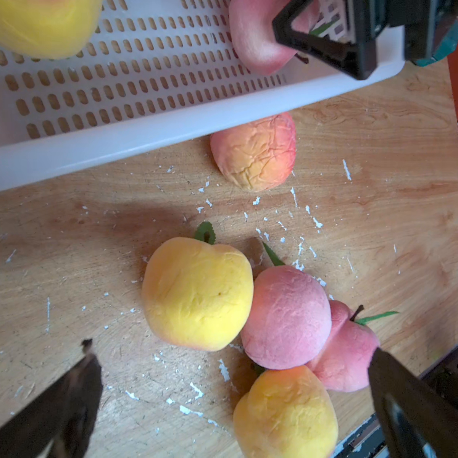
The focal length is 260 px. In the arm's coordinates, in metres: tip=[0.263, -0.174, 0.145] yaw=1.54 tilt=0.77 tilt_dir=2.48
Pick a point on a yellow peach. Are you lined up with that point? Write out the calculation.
Yellow peach: at (197, 280)
Going straight down, the gripper lands at: (170, 325)
Gap right in the image ≈ 0.014 m
Gap up in the image ≈ 0.024 m
Image right, in the arm's axes = (cos(yaw), sin(yaw)) = (cos(1.54), sin(1.54)) = (0.031, 1.000)
Image up, in the arm's axes = (-sin(yaw), cos(yaw)) = (-1.000, 0.031)
Move = gap right × image right + gap up × image up = 0.014 × (0.031, 1.000) + 0.024 × (-1.000, 0.031) = (-0.024, 0.015) m
Target = tip + move = (0.263, -0.174) + (-0.024, 0.015) = (0.239, -0.159) m
Distance to move = √((-0.024)² + 0.015²) = 0.028 m
Lined up (within 0.02 m)? 0.028 ≥ 0.02, so no
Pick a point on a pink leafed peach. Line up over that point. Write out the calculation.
Pink leafed peach: at (253, 150)
Going straight down, the gripper lands at: (170, 325)
Gap right in the image ≈ 0.063 m
Gap up in the image ≈ 0.113 m
Image right, in the arm's axes = (cos(yaw), sin(yaw)) = (cos(1.54), sin(1.54)) = (0.031, 1.000)
Image up, in the arm's axes = (-sin(yaw), cos(yaw)) = (-1.000, 0.031)
Move = gap right × image right + gap up × image up = 0.063 × (0.031, 1.000) + 0.113 × (-1.000, 0.031) = (-0.111, 0.067) m
Target = tip + move = (0.263, -0.174) + (-0.111, 0.067) = (0.152, -0.107) m
Distance to move = √((-0.111)² + 0.067²) = 0.130 m
Lined up already (within 0.02 m)? 0.130 ≥ 0.02, so no
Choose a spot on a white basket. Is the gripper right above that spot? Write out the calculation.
White basket: at (167, 89)
Going straight down, the gripper lands at: (170, 325)
Gap right in the image ≈ 0.010 m
Gap up in the image ≈ 0.172 m
Image right, in the arm's axes = (cos(yaw), sin(yaw)) = (cos(1.54), sin(1.54)) = (0.031, 1.000)
Image up, in the arm's axes = (-sin(yaw), cos(yaw)) = (-1.000, 0.031)
Move = gap right × image right + gap up × image up = 0.010 × (0.031, 1.000) + 0.172 × (-1.000, 0.031) = (-0.172, 0.015) m
Target = tip + move = (0.263, -0.174) + (-0.172, 0.015) = (0.091, -0.159) m
Distance to move = √((-0.172)² + 0.015²) = 0.173 m
Lined up (within 0.02 m)? 0.173 ≥ 0.02, so no
